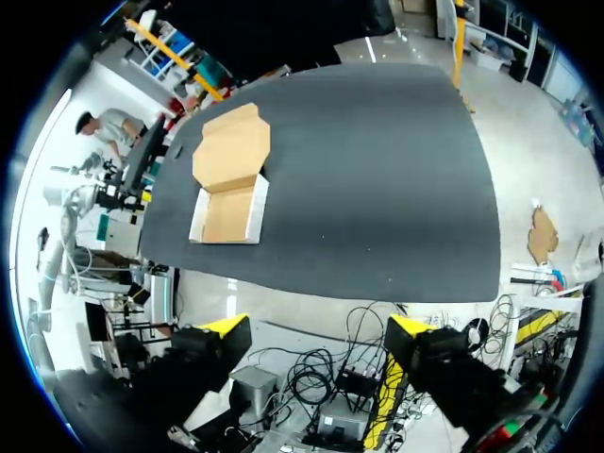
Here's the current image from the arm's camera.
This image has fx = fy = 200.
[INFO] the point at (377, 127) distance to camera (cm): 37
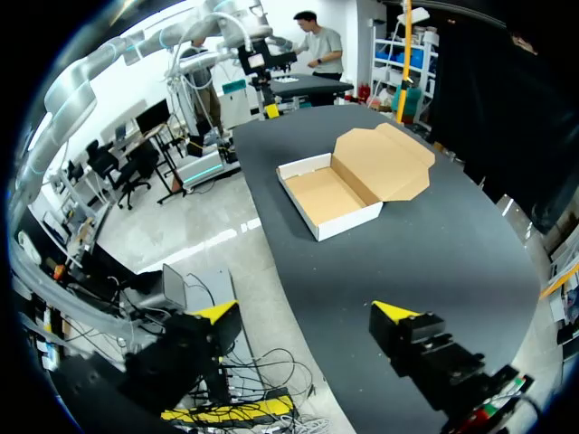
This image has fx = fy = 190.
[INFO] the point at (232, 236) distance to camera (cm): 131
